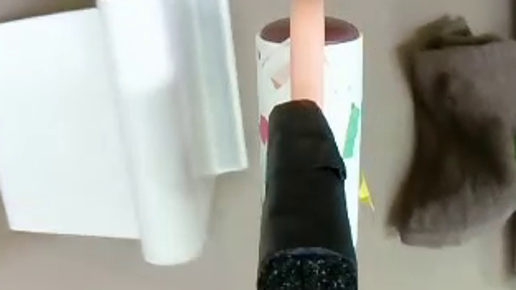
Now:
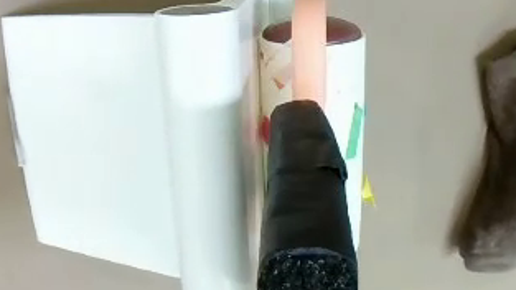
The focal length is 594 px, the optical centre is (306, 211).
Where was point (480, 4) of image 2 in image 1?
out of view
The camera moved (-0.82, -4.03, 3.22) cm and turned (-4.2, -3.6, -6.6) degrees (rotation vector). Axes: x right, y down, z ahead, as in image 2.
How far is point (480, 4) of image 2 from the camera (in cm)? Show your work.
In image 1: out of view, so can't triangulate
Depth by eye ≈ 34.1 cm
